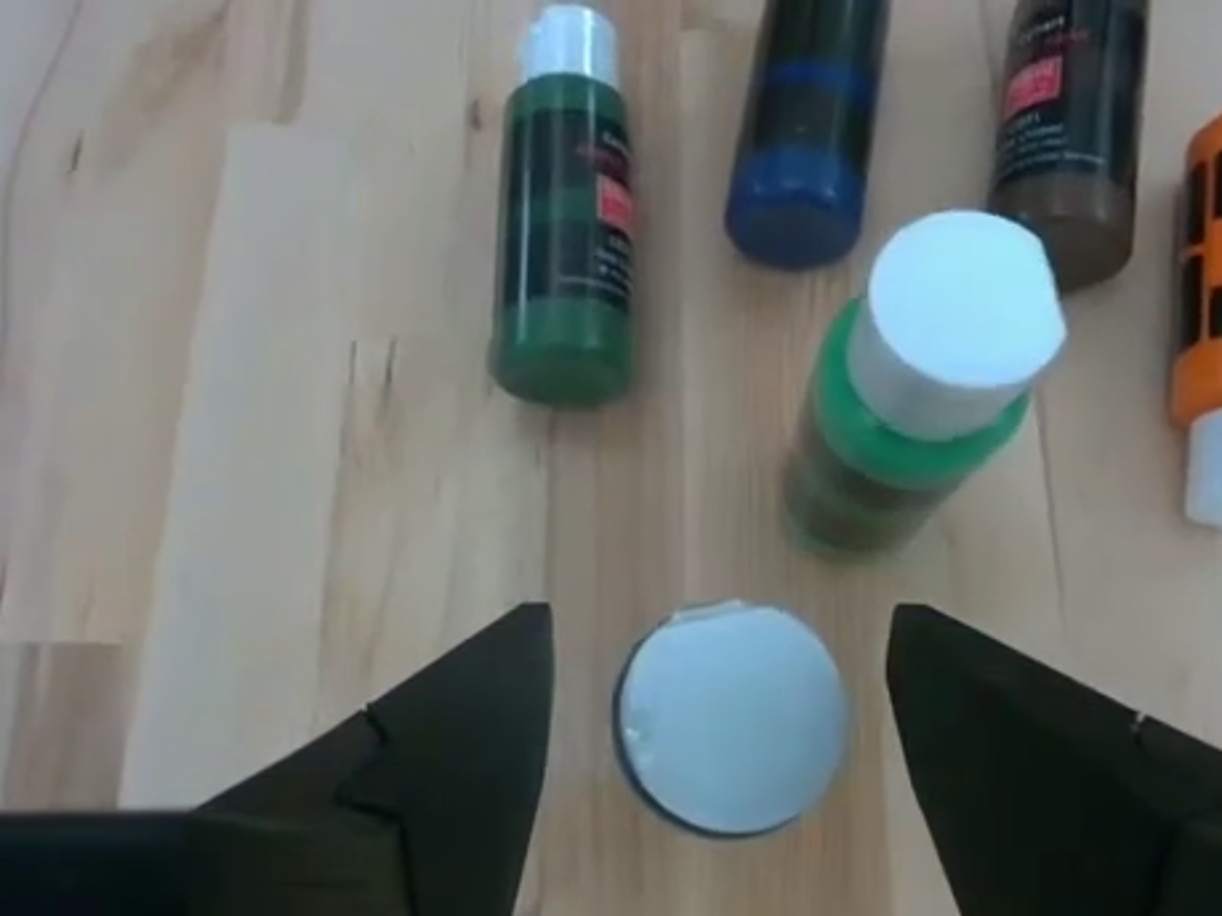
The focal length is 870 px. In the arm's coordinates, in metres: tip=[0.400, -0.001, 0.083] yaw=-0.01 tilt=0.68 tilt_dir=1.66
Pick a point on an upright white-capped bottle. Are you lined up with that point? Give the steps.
Upright white-capped bottle: at (730, 720)
Where the gripper would land if it went straight down: (740, 637)
Gap right in the picture ~ -0.001 m
Gap up in the picture ~ -0.011 m
Picture right, in the arm's axes = (cos(yaw), sin(yaw)) = (cos(-0.01), sin(-0.01)) = (1.000, -0.010)
Picture up, in the arm's axes = (-sin(yaw), cos(yaw)) = (0.010, 1.000)
Move = gap right * picture right + gap up * picture up = -0.001 * (1.000, -0.010) + (-0.011) * (0.010, 1.000) = (-0.001, -0.011) m
New position = tip + move = (0.400, -0.001) + (-0.001, -0.011) = (0.399, -0.012) m
Distance to move = sqrt((-0.001)**2 + (-0.011)**2) = 0.011 m
Lined up (within 0.02 m)? 0.011 < 0.02, so yes
